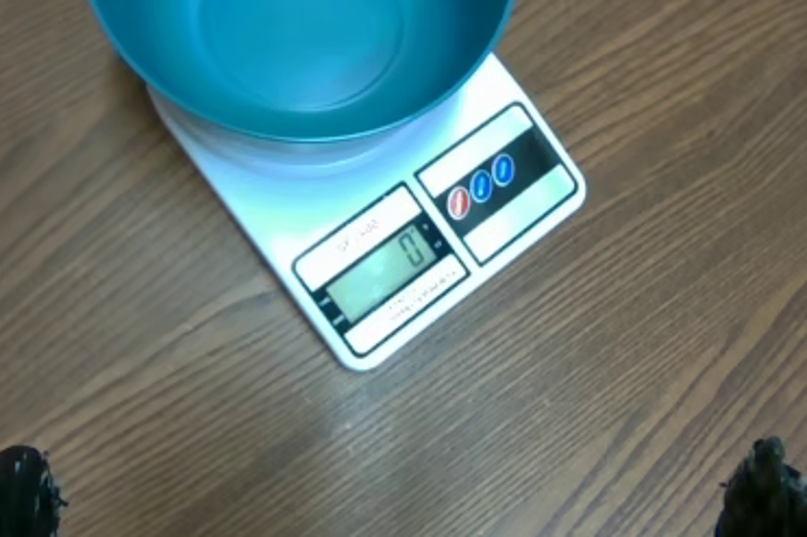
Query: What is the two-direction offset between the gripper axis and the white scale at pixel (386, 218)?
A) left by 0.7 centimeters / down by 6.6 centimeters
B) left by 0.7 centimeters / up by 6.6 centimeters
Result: A
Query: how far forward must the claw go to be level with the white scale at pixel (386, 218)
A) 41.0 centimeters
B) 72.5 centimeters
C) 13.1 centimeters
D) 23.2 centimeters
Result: D
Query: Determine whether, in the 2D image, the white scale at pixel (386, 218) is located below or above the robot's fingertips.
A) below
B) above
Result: B
